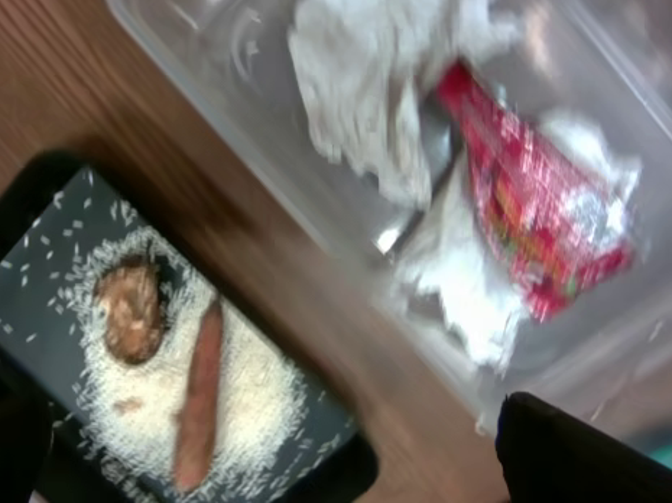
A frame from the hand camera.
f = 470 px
left/right distance from the fingertips to the brown stick
Measure in cm.
Should be 4.8 cm left.
Is the red wrapper leftward or rightward of the gripper?
Right.
Robot, how far forward along the approach axis is the red wrapper from your fingertips, in cm?
Around 14.7 cm to go.
In the camera on the hand, the brown stick is how much up or down from the gripper center line, in cm?
Shift 15.0 cm down to line up.
